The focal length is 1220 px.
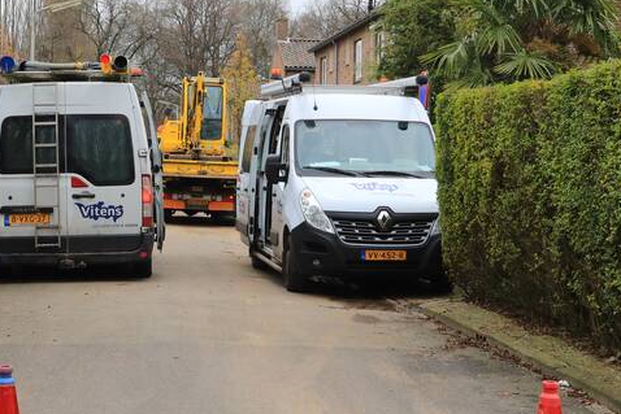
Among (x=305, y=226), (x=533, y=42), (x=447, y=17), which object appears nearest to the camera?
(x=305, y=226)

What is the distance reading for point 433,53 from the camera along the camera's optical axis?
22.6 meters

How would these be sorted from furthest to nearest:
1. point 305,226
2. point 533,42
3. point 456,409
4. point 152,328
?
point 533,42 → point 305,226 → point 152,328 → point 456,409

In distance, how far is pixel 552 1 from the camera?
62.1ft

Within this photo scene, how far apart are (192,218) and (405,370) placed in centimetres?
2525

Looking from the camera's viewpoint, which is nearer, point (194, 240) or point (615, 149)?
point (615, 149)

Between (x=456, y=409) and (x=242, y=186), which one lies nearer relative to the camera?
(x=456, y=409)

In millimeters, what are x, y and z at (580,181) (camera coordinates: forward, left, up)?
(10271, -2238, 219)

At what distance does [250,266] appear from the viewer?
1946cm

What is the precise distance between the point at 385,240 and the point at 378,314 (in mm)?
1280

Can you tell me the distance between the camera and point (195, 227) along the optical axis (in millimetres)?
30857

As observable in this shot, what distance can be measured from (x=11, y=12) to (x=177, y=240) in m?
30.1

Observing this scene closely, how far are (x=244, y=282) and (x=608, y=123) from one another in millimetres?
7916

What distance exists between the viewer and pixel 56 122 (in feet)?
51.6

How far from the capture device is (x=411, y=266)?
1502 cm

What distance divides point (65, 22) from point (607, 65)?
5496 centimetres

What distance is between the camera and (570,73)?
10.8 m

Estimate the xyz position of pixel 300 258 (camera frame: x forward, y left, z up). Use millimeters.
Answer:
(15062, 124, -640)

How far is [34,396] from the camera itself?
341 inches

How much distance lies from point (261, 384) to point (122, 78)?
828cm

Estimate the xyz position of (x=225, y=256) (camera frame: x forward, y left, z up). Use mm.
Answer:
(21523, 1510, -873)

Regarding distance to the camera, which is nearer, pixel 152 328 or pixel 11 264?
pixel 152 328

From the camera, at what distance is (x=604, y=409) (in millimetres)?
8799
